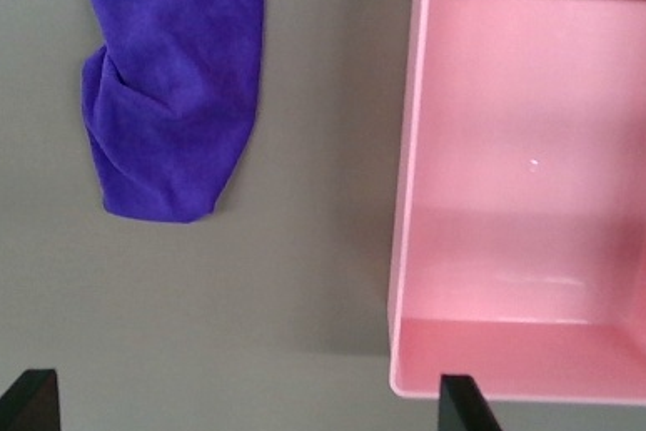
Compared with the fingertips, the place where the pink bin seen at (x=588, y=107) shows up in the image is higher.
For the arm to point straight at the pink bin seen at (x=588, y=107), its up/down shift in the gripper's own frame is 5.3 cm up.
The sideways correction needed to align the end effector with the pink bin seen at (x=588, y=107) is 25.1 cm to the right.
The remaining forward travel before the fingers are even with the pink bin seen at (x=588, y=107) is 36.8 cm.
